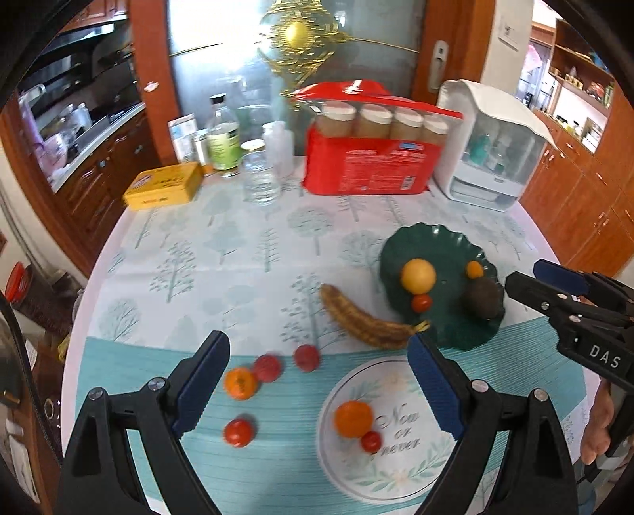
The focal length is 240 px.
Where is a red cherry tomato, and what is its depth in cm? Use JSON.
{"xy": [371, 440], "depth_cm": 21.8}
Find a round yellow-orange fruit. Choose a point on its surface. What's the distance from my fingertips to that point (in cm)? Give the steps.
Where the fingertips would meet: pixel (315, 332), depth ≈ 13.1 cm
Round yellow-orange fruit: pixel (417, 274), depth ≈ 32.6 cm
Ahead = object depth - fingertip depth = 32.6 - 13.1 = 19.5 cm
Right of the fingertips ≈ 14.4 cm
Down from the fingertips ≈ -2.7 cm
Distance = √(ahead² + right² + down²) = √(19.5² + 14.4² + (-2.7)²) = 24.4 cm
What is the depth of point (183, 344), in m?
0.293
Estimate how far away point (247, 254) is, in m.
0.389
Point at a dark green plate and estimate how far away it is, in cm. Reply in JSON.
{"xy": [445, 249], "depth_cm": 40.4}
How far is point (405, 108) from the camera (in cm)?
35.0
